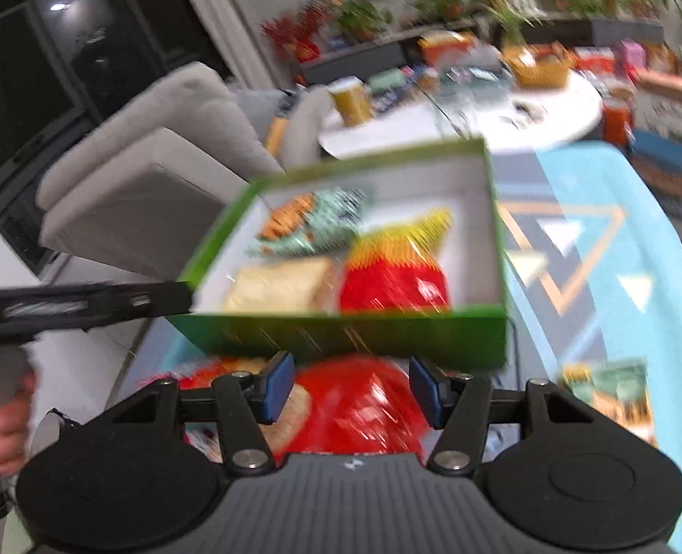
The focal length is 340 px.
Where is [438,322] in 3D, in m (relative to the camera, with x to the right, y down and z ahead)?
(0.051, 0.024, 0.173)

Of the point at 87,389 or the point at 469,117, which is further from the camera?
the point at 87,389

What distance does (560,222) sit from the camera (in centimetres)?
26.4

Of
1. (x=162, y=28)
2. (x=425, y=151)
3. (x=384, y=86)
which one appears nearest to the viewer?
(x=425, y=151)

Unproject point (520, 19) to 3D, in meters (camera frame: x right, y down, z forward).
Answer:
(0.535, -0.782, 0.712)

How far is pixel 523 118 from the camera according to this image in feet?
1.924

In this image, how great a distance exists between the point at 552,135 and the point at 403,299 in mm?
538

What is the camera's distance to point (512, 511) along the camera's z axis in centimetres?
3.9

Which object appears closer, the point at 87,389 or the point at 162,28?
the point at 87,389

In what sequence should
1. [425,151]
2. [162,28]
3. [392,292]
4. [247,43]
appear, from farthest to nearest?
[247,43], [162,28], [425,151], [392,292]

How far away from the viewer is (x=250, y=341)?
9.96 inches

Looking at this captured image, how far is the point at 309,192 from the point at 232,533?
374mm

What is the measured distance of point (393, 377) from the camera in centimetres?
17.5

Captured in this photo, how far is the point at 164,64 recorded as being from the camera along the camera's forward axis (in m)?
1.428

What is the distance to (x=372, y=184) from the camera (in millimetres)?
358

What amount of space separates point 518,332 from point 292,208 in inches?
9.69

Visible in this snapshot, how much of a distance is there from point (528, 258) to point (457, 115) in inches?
14.86

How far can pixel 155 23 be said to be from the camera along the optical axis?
133.8 centimetres

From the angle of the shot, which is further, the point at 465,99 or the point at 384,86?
the point at 384,86

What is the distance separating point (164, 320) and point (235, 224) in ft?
0.511

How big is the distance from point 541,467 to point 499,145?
0.630 metres

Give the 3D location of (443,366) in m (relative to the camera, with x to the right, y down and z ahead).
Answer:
(0.066, 0.058, 0.209)

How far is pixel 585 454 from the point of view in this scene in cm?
4.7
